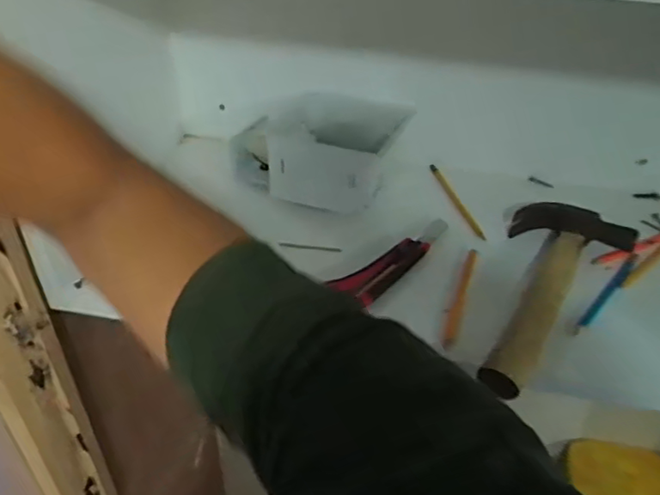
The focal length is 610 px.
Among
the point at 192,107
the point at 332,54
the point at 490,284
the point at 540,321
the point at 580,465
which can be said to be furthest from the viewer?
the point at 580,465

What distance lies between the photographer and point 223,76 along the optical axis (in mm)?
788

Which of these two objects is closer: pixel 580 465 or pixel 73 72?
pixel 73 72

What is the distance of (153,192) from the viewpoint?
321mm

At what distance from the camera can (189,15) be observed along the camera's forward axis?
0.76 m

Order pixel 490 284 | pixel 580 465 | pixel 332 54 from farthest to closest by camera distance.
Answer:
1. pixel 580 465
2. pixel 332 54
3. pixel 490 284

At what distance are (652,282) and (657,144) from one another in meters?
0.16

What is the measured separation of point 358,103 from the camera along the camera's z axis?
71.5 centimetres

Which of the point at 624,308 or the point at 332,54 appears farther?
the point at 332,54

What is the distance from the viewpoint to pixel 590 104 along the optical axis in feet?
2.26

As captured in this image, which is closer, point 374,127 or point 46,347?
point 46,347

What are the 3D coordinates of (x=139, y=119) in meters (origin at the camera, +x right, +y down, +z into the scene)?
(-0.224, -0.151, 0.718)

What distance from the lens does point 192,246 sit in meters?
0.31

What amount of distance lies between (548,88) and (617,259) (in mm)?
231

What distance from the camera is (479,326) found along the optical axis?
632 mm

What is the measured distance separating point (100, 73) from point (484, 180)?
1.561 feet

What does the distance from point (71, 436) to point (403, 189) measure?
47.5 cm

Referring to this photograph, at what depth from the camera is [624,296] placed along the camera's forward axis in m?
0.61

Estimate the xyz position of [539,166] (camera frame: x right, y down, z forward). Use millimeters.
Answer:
(321, -125, 934)

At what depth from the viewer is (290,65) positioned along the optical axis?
0.74 meters

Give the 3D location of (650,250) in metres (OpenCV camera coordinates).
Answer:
(0.343, 0.003, 0.650)

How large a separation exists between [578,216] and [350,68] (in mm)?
304

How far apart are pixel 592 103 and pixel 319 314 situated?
528mm
